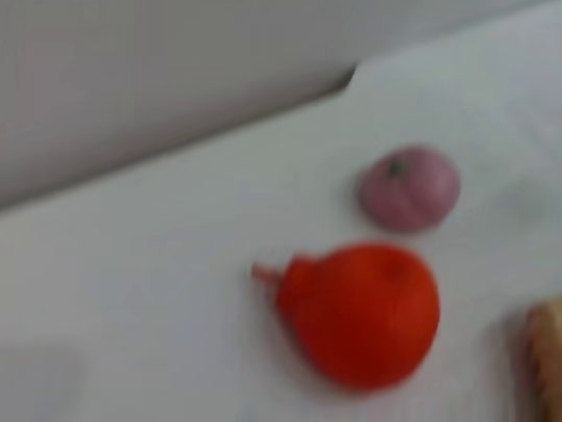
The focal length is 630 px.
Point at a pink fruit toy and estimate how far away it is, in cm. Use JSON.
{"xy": [409, 189], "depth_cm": 42.3}
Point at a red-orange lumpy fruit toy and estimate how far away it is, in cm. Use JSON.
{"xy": [364, 313], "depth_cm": 32.4}
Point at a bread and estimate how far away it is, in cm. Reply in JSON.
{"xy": [552, 353], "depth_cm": 38.2}
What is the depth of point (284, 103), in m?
0.52
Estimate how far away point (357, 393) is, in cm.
35.6
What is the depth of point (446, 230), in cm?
45.6
